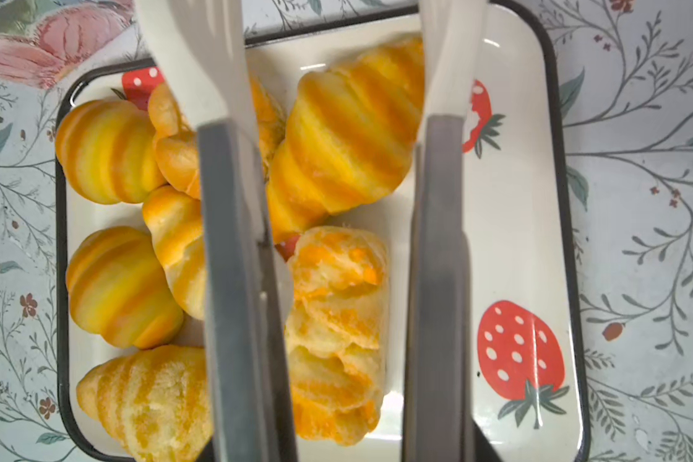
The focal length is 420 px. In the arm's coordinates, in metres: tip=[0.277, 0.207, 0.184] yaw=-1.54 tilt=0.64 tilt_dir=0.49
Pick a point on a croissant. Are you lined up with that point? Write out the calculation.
Croissant: pixel (351, 137)
Where the gripper would land if lowered vertically: (430, 293)
Gap right in the image ~ -0.034 m
Gap up in the image ~ 0.082 m
Image right, in the arm's axes = (cos(yaw), sin(yaw)) = (cos(-1.54), sin(-1.54)) = (0.031, -1.000)
Image up, in the arm's axes = (-sin(yaw), cos(yaw)) = (1.000, 0.031)
Move = gap right * image right + gap up * image up = -0.034 * (0.031, -1.000) + 0.082 * (1.000, 0.031) = (0.081, 0.037) m
New position = tip + move = (0.277, 0.207) + (0.081, 0.037) = (0.358, 0.244) m
Distance to move = sqrt(0.081**2 + 0.037**2) = 0.089 m
Lined up (within 0.02 m)? 0.089 >= 0.02, so no
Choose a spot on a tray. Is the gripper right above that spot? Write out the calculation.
Tray: pixel (524, 213)
Where the gripper would land if lowered vertically: (430, 293)
Gap right in the image ~ 0.054 m
Gap up in the image ~ 0.044 m
Image right, in the arm's axes = (cos(yaw), sin(yaw)) = (cos(-1.54), sin(-1.54)) = (0.031, -1.000)
Image up, in the arm's axes = (-sin(yaw), cos(yaw)) = (1.000, 0.031)
Move = gap right * image right + gap up * image up = 0.054 * (0.031, -1.000) + 0.044 * (1.000, 0.031) = (0.046, -0.053) m
New position = tip + move = (0.277, 0.207) + (0.046, -0.053) = (0.323, 0.154) m
Distance to move = sqrt(0.046**2 + (-0.053)**2) = 0.070 m
Lined up (within 0.02 m)? 0.070 >= 0.02, so no
